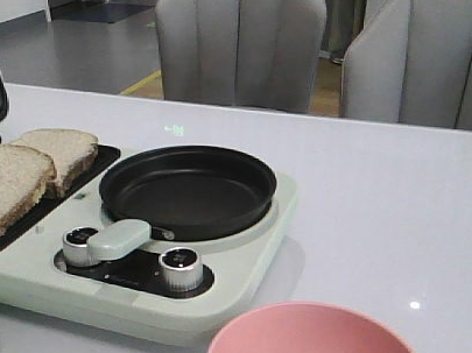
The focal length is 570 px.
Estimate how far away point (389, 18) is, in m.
1.189
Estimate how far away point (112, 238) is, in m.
0.413
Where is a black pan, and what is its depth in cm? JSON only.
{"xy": [197, 193], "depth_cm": 56.1}
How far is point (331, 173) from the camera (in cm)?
72.1
